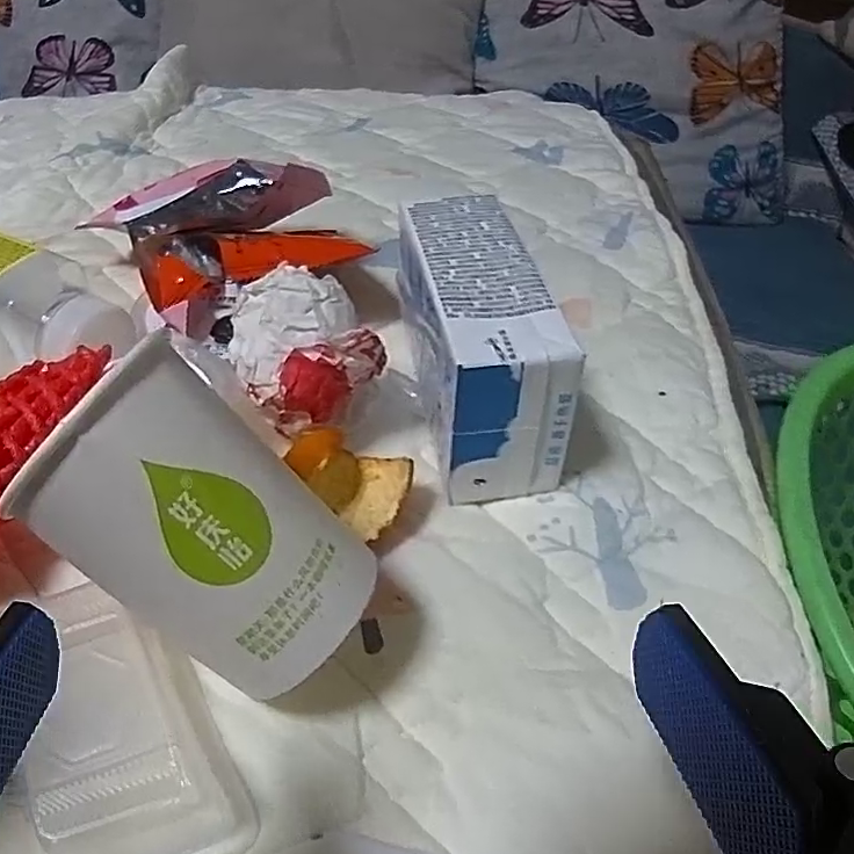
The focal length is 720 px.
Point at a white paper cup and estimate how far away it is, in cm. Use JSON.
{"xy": [202, 532], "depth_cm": 15.3}
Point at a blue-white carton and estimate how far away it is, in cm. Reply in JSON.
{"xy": [498, 346], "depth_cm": 20.7}
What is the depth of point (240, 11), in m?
1.100
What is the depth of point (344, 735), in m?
0.183
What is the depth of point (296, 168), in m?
0.312
